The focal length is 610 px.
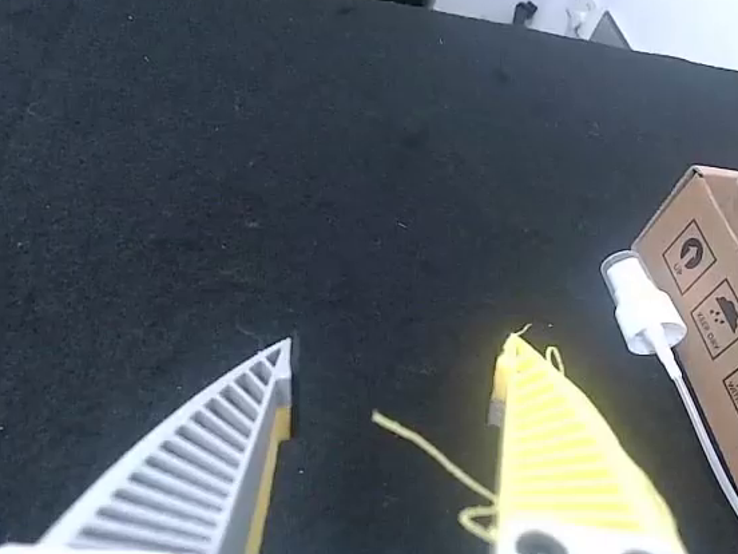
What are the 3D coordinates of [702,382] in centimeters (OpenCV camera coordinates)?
(12.8, 4.0, 23.4)

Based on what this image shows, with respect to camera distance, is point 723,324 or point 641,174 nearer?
point 723,324

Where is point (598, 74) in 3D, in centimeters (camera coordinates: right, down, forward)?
(14.7, -13.0, 39.1)

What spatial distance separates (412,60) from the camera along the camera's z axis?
1.177 ft

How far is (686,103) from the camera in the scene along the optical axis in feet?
1.28

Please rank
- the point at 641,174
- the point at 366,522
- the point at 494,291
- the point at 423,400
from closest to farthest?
the point at 366,522
the point at 423,400
the point at 494,291
the point at 641,174

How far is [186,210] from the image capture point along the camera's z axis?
25.1 cm

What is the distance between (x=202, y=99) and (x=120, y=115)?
39 millimetres

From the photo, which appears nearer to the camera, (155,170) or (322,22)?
(155,170)

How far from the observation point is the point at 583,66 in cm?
39.3

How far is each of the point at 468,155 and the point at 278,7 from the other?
0.513ft

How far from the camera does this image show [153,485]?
78 mm

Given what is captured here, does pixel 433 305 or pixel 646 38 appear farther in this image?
pixel 646 38

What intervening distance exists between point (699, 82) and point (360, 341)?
1.101ft

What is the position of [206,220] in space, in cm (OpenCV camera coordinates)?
(-6.7, -2.3, 25.0)

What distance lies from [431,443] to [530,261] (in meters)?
0.10

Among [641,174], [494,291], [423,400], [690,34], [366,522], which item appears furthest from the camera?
[690,34]

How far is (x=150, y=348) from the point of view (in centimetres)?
20.9

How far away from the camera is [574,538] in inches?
3.11

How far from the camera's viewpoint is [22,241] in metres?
0.23

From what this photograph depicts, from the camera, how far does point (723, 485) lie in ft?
0.71

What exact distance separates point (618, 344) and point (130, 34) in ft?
0.94

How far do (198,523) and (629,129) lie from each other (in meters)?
0.35
